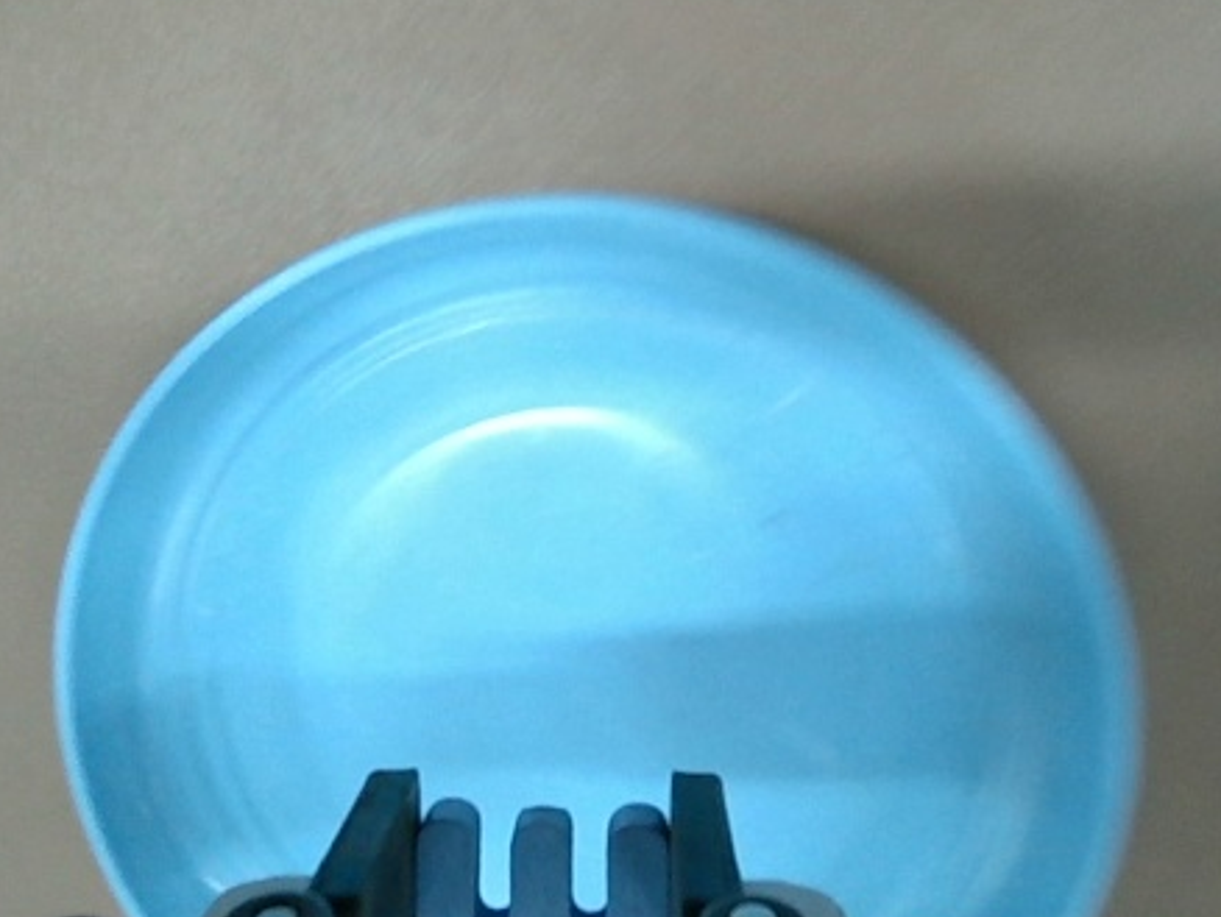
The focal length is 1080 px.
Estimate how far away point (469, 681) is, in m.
0.219
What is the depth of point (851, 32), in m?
0.188
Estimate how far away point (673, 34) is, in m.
0.192
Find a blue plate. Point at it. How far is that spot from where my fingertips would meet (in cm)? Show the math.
Where the fingertips would meet: pixel (540, 872), depth ≈ 16.4 cm
Blue plate: pixel (553, 500), depth ≈ 20.8 cm
Forward = object depth - fingertip depth = 20.8 - 16.4 = 4.4 cm
Right of the fingertips ≈ 0.0 cm
Down from the fingertips ≈ -5.5 cm
Total distance = sqrt(forward^2 + right^2 + down^2) = sqrt(4.4^2 + 0.0^2 + (-5.5)^2) = 7.0 cm
